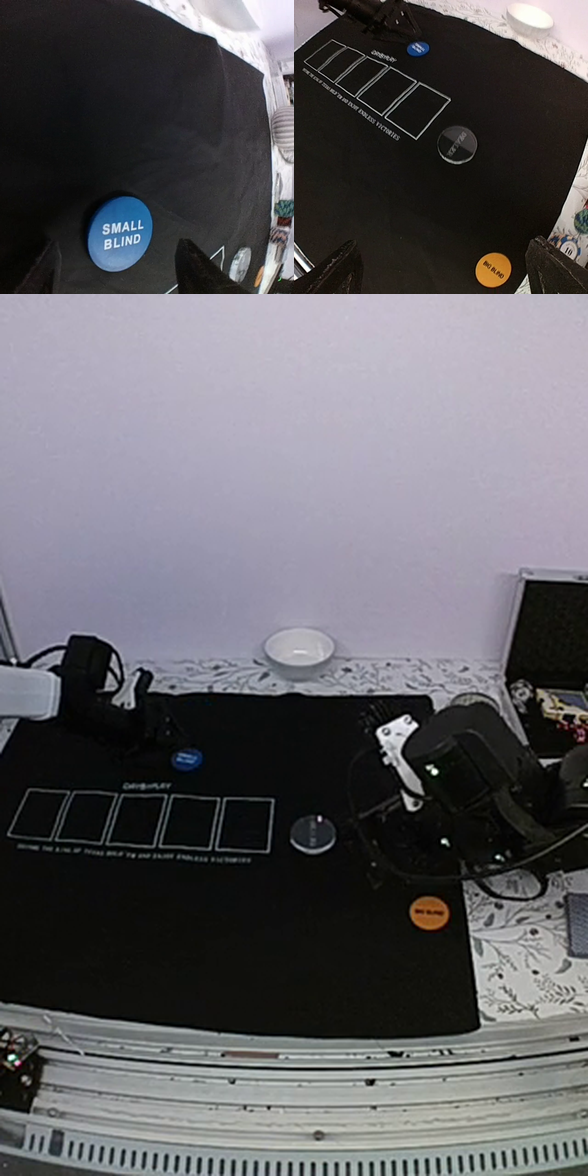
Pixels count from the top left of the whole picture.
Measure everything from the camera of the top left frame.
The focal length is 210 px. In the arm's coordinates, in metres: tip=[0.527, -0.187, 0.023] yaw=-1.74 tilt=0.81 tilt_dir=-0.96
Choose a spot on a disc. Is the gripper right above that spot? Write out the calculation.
Disc: pixel (119, 233)
Spot straight below the gripper: (99, 239)
Gap right in the picture ≈ 0.014 m
Gap up in the picture ≈ 0.000 m
Picture right, in the arm's axes = (cos(yaw), sin(yaw)) = (cos(-1.74), sin(-1.74)) = (-0.168, -0.986)
Picture up, in the arm's axes = (-sin(yaw), cos(yaw)) = (0.986, -0.168)
Move = gap right · picture right + gap up · picture up = 0.014 · (-0.168, -0.986) + 0.000 · (0.986, -0.168) = (-0.002, -0.014) m
Goal = tip + move = (0.527, -0.187) + (-0.002, -0.014) = (0.525, -0.201) m
Length of the move = √((-0.002)² + (-0.014)²) = 0.014 m
Lined up (within 0.02 m)? 0.014 < 0.02, so yes
